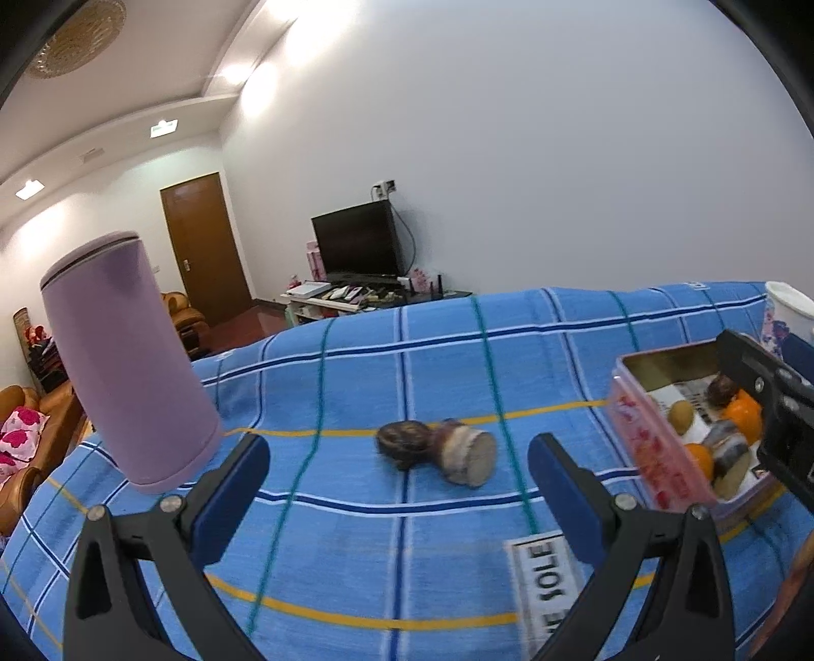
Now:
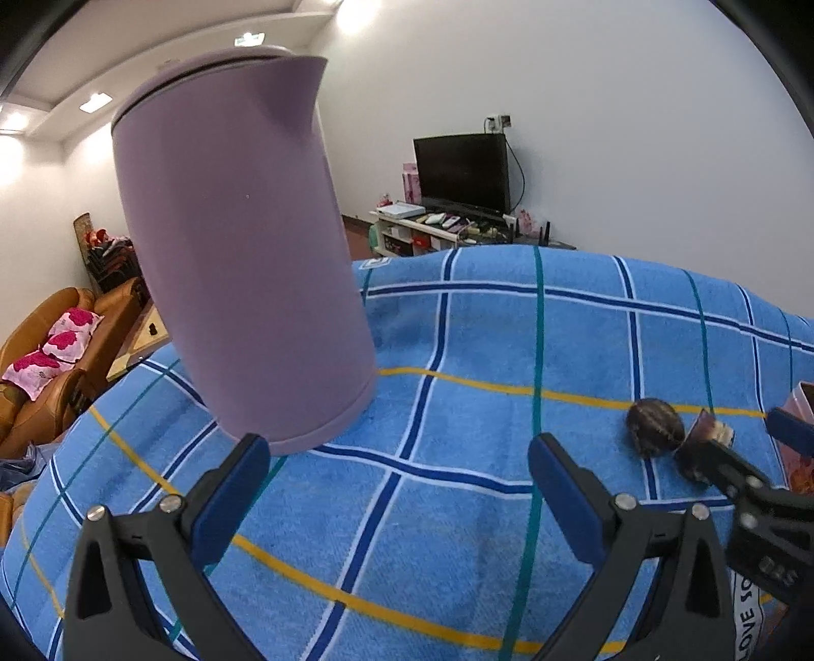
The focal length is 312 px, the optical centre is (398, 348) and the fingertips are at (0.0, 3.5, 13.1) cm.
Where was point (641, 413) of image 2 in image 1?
[379, 436]
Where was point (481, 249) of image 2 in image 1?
[289, 332]
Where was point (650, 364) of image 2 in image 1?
[419, 392]
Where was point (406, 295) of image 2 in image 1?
[239, 377]
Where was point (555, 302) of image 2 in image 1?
[333, 361]
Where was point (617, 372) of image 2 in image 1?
[386, 404]
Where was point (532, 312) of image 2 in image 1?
[315, 373]
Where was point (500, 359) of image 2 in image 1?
[296, 412]
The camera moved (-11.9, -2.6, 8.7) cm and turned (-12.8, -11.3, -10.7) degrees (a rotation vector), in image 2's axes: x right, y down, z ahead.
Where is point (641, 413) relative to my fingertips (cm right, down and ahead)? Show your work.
Match in image 1: (379, 436)
Lens distortion: too large to triangulate
Estimated depth ≈ 13.7 cm
Right of the camera ≈ 14.0 cm
Down from the camera ≈ 3.8 cm
Offset = (right, down, depth) - fingertips = (14.0, 3.8, 13.7) - (0.0, 3.5, 13.1) = (14.0, 0.3, 0.6) cm
Between the fingers? no
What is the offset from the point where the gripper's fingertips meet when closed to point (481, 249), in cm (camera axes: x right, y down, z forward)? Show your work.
Match in image 1: (289, 332)
Lens distortion: too large to triangulate
Estimated depth ≈ 26.4 cm
Right of the camera ≈ 7.5 cm
Down from the camera ≈ -8.9 cm
Offset = (right, down, depth) - fingertips = (7.5, -8.9, 26.4) - (0.0, 3.5, 13.1) = (7.5, -12.4, 13.3) cm
Between the fingers? no
